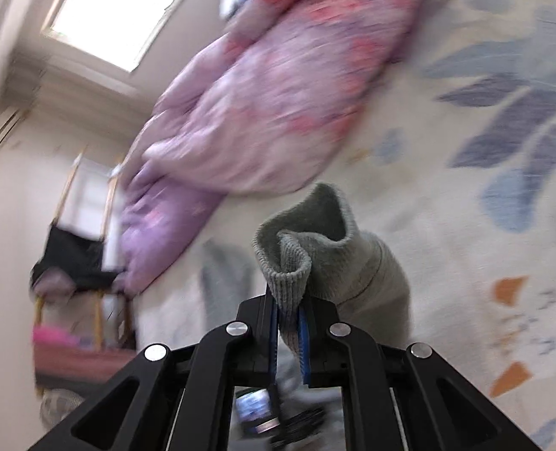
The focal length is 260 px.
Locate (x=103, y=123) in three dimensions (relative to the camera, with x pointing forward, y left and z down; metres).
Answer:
(2.633, 2.236, -1.264)

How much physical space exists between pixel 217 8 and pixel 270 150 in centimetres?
262.0

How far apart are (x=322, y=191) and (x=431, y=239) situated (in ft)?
0.857

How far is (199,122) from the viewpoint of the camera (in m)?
0.637

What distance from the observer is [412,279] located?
1.055 ft

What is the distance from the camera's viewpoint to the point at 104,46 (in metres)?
2.098

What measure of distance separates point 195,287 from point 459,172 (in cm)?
70.2

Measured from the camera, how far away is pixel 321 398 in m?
0.326

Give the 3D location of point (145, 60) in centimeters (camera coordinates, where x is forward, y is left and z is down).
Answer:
(226.5, 151.9, -184.9)

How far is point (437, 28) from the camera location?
1.080ft

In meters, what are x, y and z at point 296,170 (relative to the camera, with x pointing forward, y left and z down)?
(0.532, -0.038, -0.112)

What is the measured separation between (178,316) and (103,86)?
3054 mm

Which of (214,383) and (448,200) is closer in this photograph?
(214,383)

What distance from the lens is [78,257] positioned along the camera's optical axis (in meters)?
1.671

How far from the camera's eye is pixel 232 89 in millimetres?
545

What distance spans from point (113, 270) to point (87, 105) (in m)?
2.228

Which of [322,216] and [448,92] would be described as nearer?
[322,216]

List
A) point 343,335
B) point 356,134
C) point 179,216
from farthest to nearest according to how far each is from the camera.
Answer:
1. point 179,216
2. point 356,134
3. point 343,335

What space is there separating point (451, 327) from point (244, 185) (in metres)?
0.516

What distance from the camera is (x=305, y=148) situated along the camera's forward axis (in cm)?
50.4

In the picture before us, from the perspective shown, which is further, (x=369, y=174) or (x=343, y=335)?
(x=369, y=174)

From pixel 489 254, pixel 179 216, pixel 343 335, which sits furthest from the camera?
pixel 179 216

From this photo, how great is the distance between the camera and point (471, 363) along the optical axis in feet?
0.714
